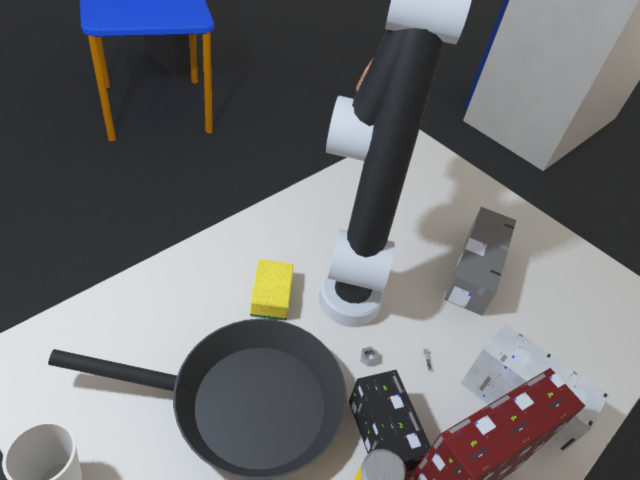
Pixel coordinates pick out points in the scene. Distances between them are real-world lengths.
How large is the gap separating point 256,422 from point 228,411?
43 millimetres

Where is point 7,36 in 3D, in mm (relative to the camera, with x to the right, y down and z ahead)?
(-1467, -955, 2509)

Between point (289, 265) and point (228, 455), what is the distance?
321mm

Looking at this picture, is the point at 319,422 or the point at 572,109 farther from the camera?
the point at 572,109

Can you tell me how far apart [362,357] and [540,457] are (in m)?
0.293

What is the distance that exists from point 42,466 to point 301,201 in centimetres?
63.0

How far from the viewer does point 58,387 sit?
0.756m

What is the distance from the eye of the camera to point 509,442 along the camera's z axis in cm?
57.2

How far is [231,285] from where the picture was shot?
36.07 inches

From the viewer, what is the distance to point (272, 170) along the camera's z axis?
2.101 metres

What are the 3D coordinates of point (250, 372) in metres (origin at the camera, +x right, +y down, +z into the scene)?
(-0.105, 0.200, 0.806)

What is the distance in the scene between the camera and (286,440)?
0.743 meters

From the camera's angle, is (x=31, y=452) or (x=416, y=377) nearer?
(x=31, y=452)

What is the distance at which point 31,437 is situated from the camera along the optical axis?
62.7 cm

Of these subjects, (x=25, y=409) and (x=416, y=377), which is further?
(x=416, y=377)

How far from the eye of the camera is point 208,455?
69.3cm

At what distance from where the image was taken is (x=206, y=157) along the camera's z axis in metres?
2.103
